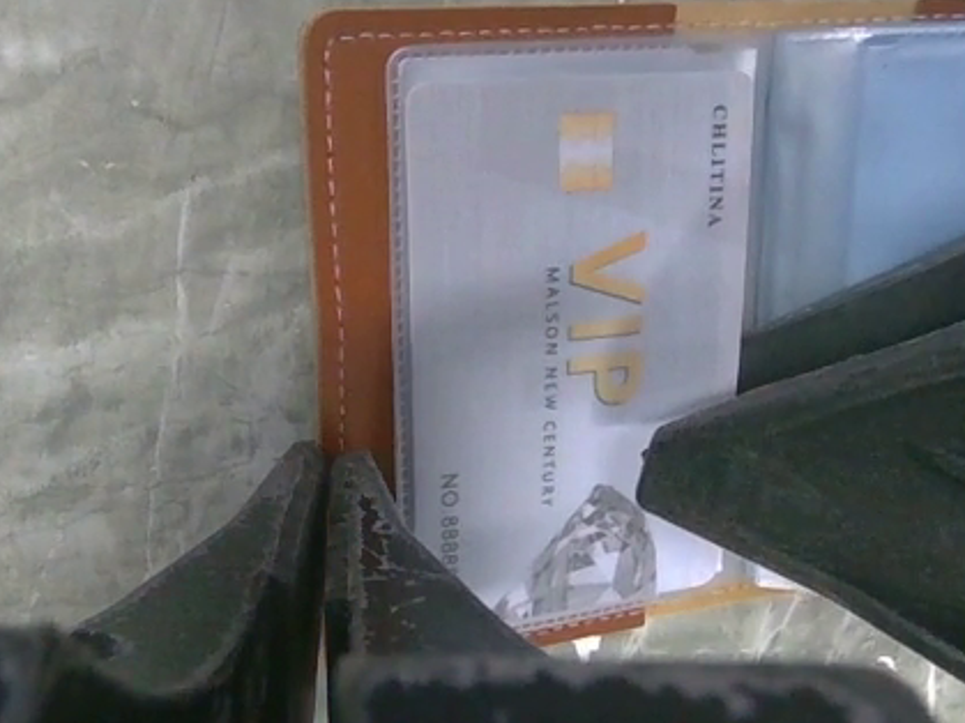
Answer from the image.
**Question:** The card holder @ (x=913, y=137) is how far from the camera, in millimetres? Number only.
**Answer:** 146

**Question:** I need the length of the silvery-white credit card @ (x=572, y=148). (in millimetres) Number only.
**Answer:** 89

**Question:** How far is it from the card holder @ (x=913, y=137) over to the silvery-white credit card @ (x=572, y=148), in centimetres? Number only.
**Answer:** 5.2

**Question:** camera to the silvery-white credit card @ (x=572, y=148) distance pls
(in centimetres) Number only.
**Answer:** 14.0

